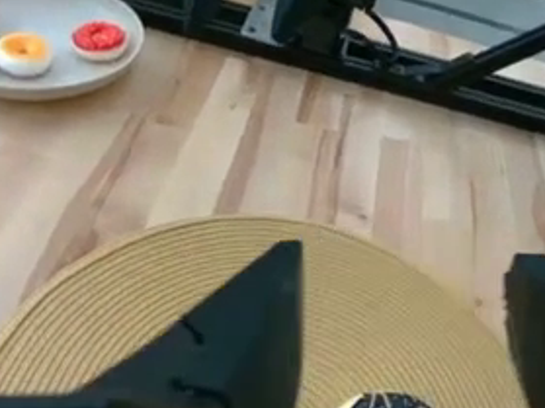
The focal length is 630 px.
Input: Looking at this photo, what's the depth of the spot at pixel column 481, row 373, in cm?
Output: From where the picture was taken, the spot at pixel column 481, row 373 is about 44.1cm away.
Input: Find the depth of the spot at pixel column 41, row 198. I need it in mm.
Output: Along the camera's viewing axis, the spot at pixel column 41, row 198 is 497mm out.
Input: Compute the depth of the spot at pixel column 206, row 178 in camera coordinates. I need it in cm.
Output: In this image, the depth of the spot at pixel column 206, row 178 is roughly 54.1cm.
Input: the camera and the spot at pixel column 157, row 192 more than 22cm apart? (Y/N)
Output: Y
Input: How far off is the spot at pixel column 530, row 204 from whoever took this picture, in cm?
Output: The spot at pixel column 530, row 204 is at a depth of 59.1cm.
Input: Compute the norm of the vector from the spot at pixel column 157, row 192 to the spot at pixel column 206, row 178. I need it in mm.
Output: The direct distance between the spot at pixel column 157, row 192 and the spot at pixel column 206, row 178 works out to 43mm.
